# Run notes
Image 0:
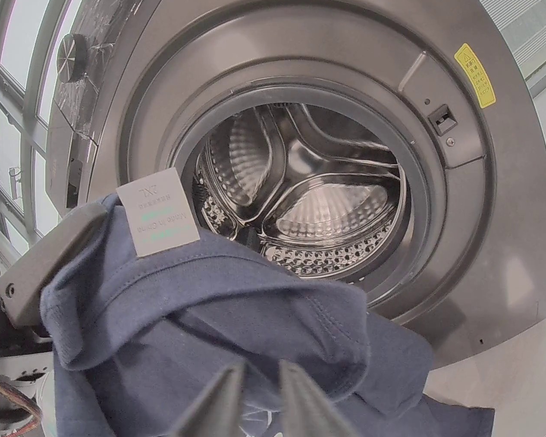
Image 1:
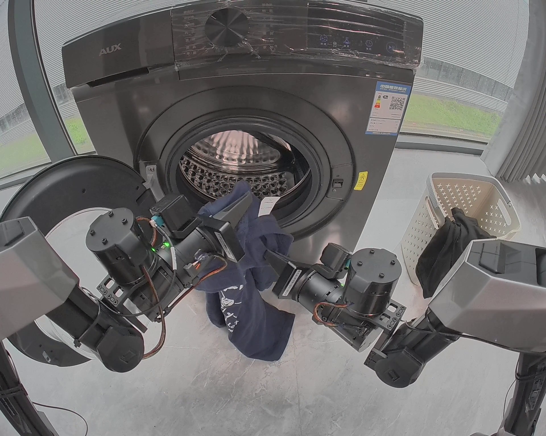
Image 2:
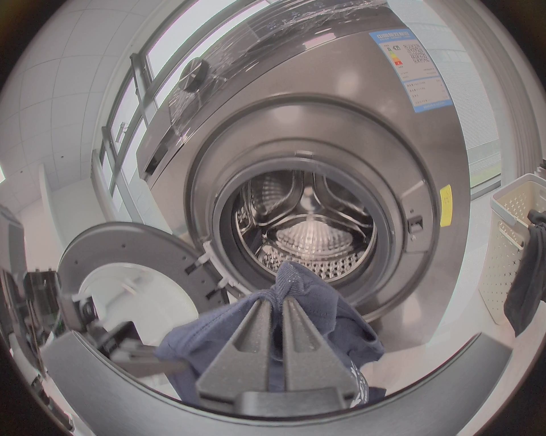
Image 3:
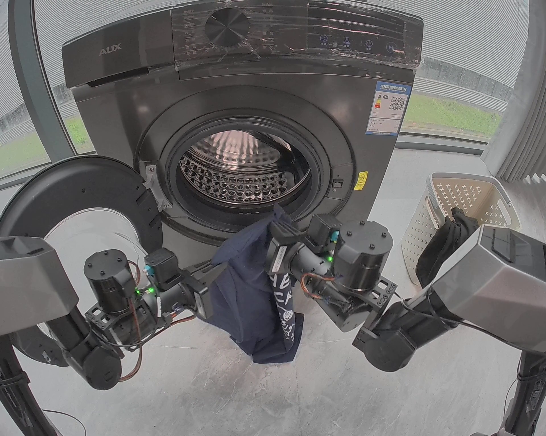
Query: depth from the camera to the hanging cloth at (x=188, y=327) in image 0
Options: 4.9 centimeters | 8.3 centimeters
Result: 8.3 centimeters
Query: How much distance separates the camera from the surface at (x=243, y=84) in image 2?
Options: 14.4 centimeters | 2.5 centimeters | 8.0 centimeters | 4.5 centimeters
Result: 14.4 centimeters
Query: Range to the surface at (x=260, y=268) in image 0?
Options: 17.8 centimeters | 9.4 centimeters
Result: 9.4 centimeters
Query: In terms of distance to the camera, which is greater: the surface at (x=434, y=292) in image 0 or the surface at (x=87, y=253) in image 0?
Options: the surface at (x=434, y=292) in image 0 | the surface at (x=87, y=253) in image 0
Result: the surface at (x=434, y=292) in image 0
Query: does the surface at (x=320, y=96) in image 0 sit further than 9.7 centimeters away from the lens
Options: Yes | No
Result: Yes
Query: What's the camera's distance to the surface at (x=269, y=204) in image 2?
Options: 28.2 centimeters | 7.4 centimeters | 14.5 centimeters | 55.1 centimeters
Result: 55.1 centimeters
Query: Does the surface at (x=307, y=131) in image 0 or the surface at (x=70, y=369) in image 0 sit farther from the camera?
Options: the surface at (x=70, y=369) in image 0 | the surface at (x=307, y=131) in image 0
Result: the surface at (x=307, y=131) in image 0
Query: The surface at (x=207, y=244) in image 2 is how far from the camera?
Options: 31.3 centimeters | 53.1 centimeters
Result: 31.3 centimeters
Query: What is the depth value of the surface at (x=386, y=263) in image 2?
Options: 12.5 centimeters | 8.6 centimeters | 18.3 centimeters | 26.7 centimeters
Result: 18.3 centimeters
